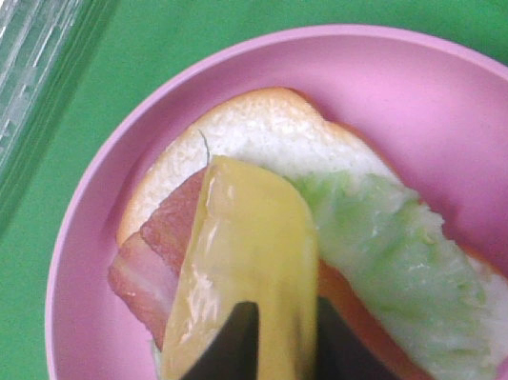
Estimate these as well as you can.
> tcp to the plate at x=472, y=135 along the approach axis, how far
6.2 centimetres.
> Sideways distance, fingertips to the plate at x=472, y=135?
6.9 centimetres right.
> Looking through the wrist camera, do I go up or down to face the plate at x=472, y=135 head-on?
Up.
